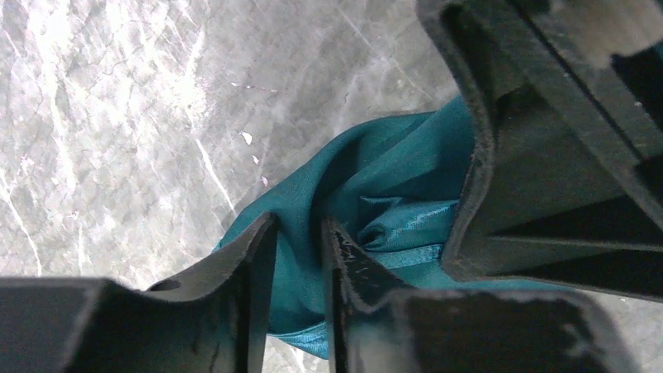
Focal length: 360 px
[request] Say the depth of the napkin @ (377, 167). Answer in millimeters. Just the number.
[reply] 143
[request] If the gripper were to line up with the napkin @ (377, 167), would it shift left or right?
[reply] right
